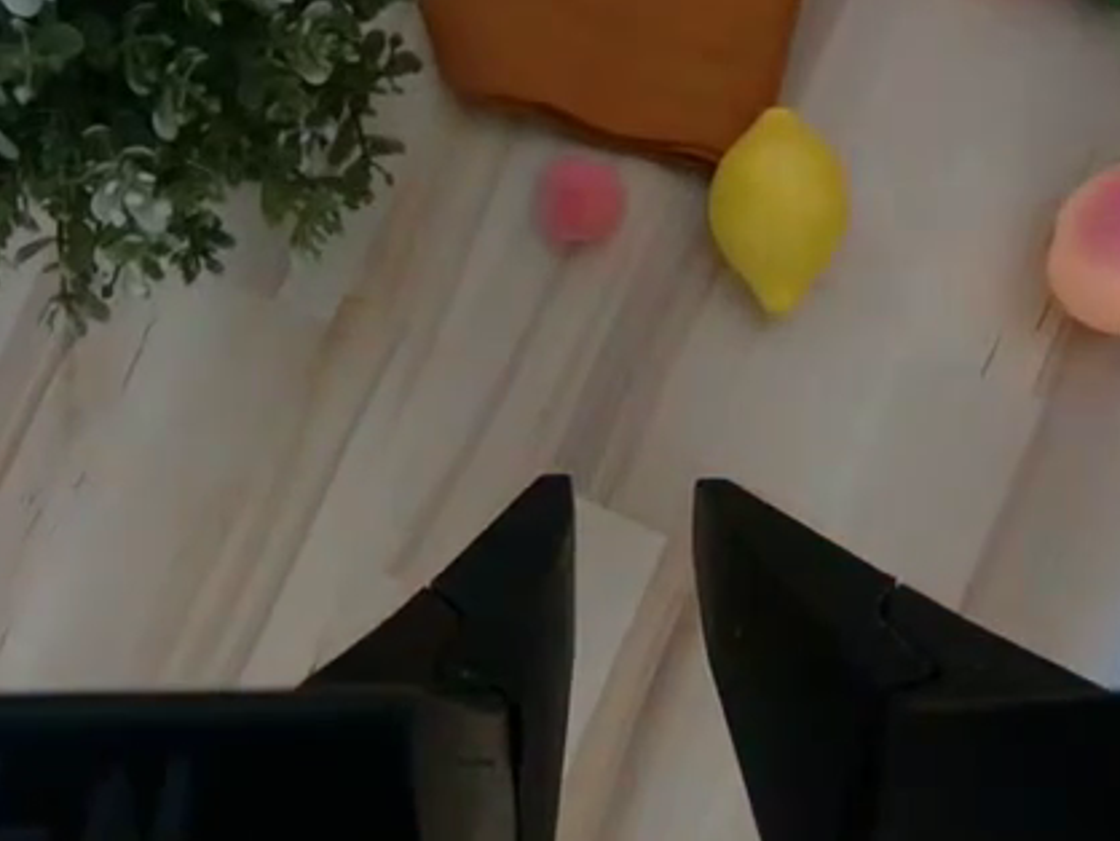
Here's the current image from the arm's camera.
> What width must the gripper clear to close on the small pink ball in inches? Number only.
1.1
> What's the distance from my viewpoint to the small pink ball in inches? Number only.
11.3
